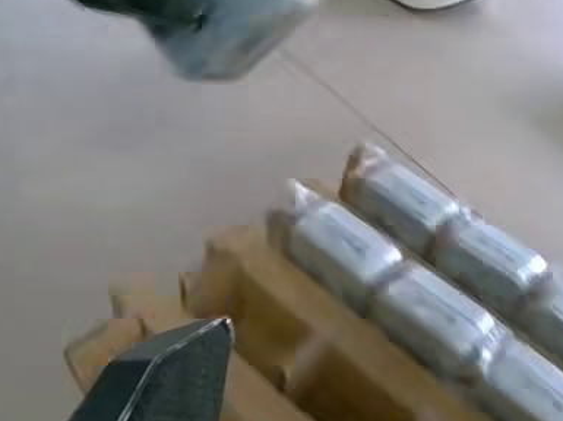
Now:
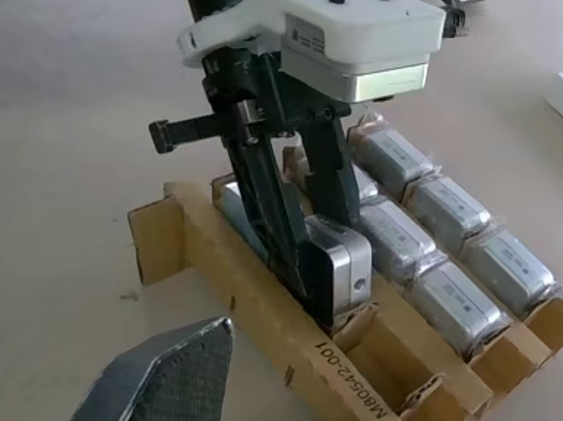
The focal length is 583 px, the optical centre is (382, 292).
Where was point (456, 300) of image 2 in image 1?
[542, 396]
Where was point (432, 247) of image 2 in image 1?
[488, 322]
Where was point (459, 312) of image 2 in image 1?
[550, 413]
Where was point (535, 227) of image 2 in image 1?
out of view
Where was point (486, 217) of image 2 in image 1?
[541, 265]
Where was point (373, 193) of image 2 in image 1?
[397, 258]
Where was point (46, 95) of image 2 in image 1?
out of view
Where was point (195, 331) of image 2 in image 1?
on the gripper
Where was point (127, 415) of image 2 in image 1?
on the gripper
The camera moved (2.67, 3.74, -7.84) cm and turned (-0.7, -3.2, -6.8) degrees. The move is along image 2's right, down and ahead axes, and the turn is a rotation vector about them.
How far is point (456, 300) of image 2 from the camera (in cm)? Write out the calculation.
In image 1: (542, 396)
Lens distortion: small
Corrected for the turn = (542, 396) rotated by (0.7, 3.2, 6.8) degrees = (564, 411)
Shift in y = 411 − 300 = 111 px
Pixels from centre = 411 − 292 = 119 px
Depth = (focal length × move down − pixels from centre × move ahead) / shift = (583 × 3.74 − 119 × (-7.84)) / 111 = (2180.42 − (-932.96)) / 111 = 3113.38 / 111 = 28.0 cm
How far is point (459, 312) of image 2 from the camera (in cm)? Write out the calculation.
In image 1: (550, 413)
Lens distortion: small
Corrected for the turn = (550, 413) rotated by (0.7, 3.2, 6.8) degrees = (570, 429)
Shift in y = 429 − 312 = 117 px
Pixels from centre = 429 − 292 = 137 px
Depth = (focal length × move down − pixels from centre × move ahead) / shift = (583 × 3.74 − 137 × (-7.84)) / 117 = (2180.42 − (-1074.08)) / 117 = 3254.5 / 117 = 27.8 cm
